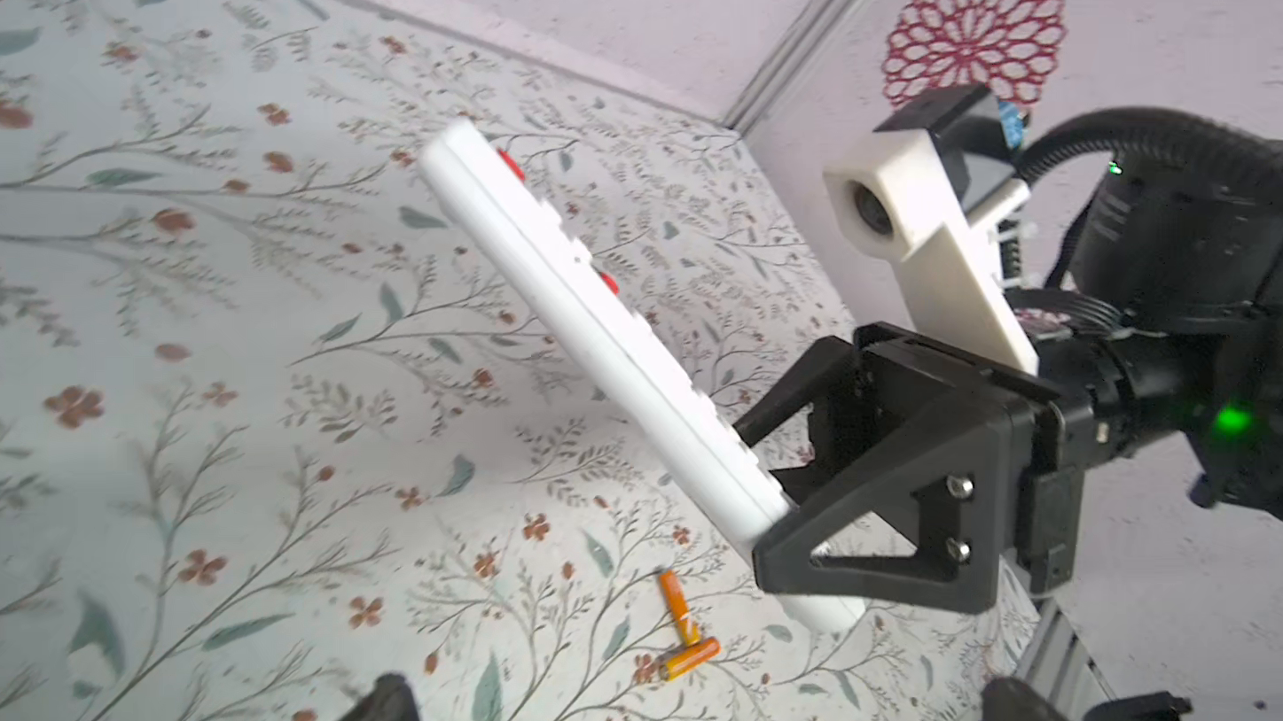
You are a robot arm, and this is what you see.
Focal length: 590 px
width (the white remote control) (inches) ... 0.7
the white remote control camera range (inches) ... 5.7
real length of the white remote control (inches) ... 4.9
